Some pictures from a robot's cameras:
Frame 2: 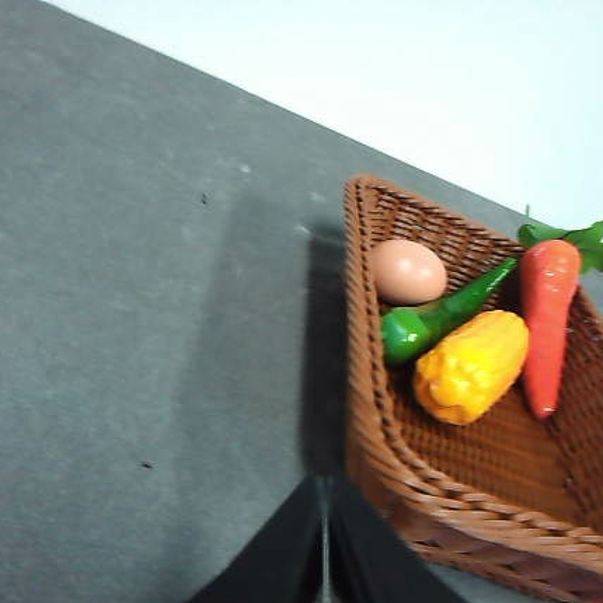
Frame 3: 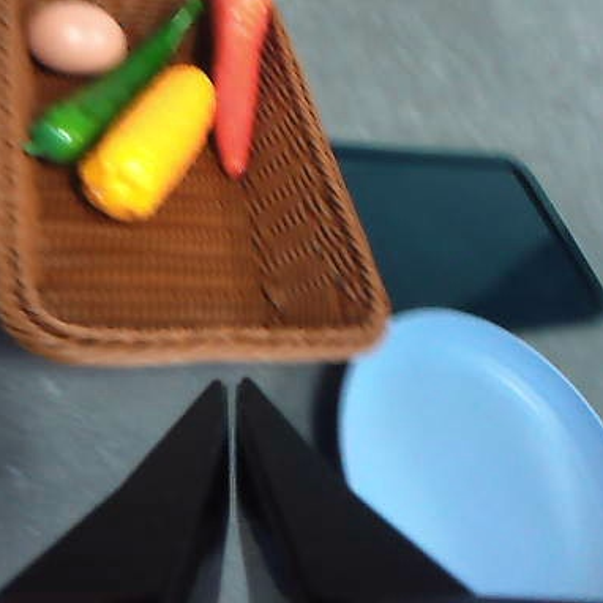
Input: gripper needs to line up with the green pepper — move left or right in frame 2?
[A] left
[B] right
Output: B
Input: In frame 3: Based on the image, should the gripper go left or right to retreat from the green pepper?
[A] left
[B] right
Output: B
